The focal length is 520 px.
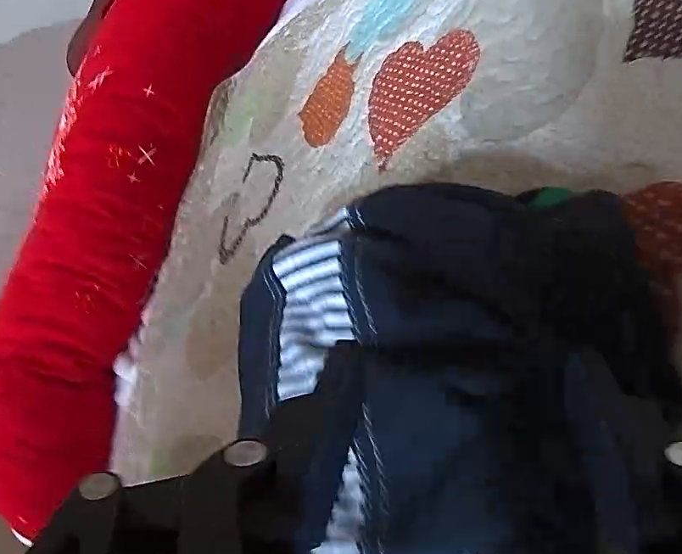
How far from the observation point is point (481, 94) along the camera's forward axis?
0.24 metres

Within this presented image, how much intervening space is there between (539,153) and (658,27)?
74 mm

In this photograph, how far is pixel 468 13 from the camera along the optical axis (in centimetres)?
27.4

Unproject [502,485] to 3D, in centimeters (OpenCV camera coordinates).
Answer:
(3.7, 5.2, 11.6)

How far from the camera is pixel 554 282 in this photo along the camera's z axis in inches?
4.75

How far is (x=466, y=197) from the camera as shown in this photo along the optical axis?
14.0 centimetres

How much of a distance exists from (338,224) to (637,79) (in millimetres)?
127

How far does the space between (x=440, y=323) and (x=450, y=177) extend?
0.385ft

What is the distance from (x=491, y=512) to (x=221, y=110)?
2.073 ft

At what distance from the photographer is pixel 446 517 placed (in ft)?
0.40

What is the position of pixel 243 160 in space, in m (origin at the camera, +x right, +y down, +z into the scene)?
(-0.101, -0.114, 0.517)

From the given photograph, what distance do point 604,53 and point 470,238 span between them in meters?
0.12

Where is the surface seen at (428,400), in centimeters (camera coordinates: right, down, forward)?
(2.1, 3.2, 13.0)

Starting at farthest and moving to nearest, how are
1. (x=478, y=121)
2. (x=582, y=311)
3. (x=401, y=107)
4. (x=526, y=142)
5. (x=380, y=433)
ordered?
(x=401, y=107) > (x=478, y=121) > (x=526, y=142) > (x=380, y=433) > (x=582, y=311)

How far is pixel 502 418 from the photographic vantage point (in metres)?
0.12

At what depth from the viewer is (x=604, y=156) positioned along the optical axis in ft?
0.56

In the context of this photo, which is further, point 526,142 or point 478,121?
point 478,121

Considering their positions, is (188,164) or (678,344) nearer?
(678,344)

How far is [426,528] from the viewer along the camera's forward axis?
12.4 centimetres

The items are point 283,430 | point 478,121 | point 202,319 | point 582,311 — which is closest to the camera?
point 283,430

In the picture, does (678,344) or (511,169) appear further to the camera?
(511,169)

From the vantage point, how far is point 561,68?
0.20 metres

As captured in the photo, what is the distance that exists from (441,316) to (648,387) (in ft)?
0.19
